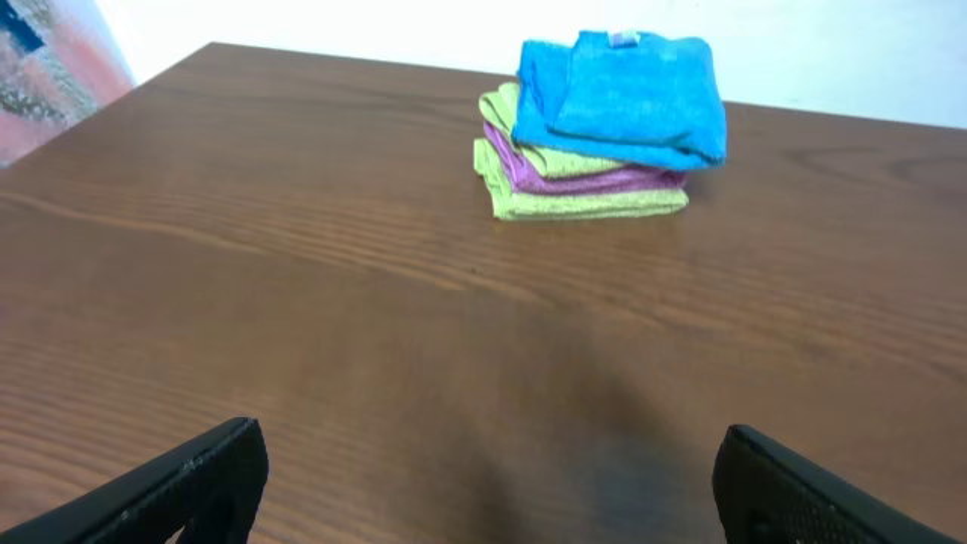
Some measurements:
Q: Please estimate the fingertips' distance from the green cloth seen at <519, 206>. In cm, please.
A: 29.9 cm
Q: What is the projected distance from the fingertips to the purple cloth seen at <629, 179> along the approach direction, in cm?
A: 30.0 cm
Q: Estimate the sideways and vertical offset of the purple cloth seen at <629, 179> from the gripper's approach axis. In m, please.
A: 0.109 m right, then 0.029 m down
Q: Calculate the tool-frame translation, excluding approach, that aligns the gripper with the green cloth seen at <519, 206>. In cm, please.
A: 2.5 cm right, then 4.9 cm down
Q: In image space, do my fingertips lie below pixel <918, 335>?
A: yes
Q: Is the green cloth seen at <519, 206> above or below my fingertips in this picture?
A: above
